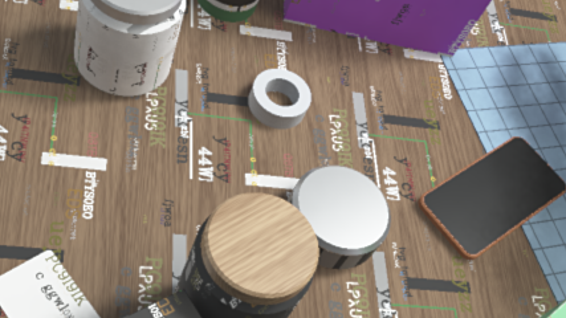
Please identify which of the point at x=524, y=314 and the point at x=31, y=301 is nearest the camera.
the point at x=31, y=301
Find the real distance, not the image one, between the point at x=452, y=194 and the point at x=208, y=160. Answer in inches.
~8.7 inches
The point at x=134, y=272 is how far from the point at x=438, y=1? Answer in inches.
~15.2 inches
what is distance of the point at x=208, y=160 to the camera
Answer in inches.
~26.9 inches
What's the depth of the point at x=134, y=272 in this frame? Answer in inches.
~23.9 inches
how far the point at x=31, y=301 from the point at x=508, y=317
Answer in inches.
~15.4 inches
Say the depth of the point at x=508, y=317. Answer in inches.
~26.7 inches
